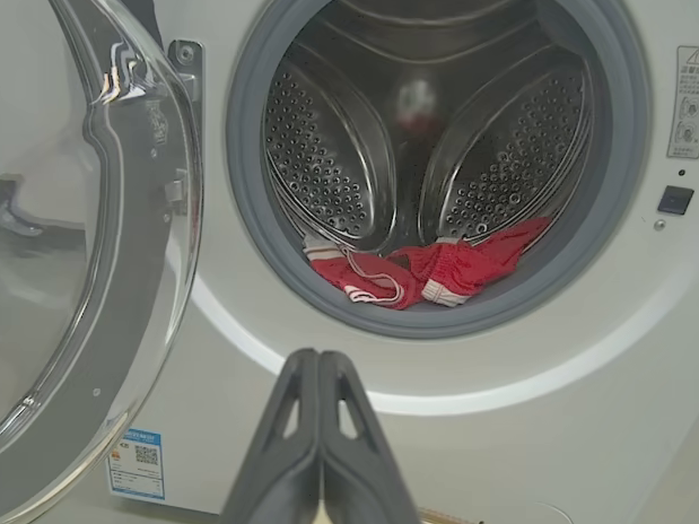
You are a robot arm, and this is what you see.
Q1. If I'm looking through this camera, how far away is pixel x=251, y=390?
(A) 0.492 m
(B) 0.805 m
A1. (A) 0.492 m

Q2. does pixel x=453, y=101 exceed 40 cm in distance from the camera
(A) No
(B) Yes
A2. (B) Yes

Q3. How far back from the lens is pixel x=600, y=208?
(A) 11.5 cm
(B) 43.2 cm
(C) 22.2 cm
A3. (B) 43.2 cm

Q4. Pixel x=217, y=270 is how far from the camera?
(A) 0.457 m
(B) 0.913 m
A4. (A) 0.457 m

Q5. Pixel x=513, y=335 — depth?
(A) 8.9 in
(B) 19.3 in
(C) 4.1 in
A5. (B) 19.3 in

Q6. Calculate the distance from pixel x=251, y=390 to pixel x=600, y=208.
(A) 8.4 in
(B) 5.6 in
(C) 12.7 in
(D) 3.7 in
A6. (C) 12.7 in

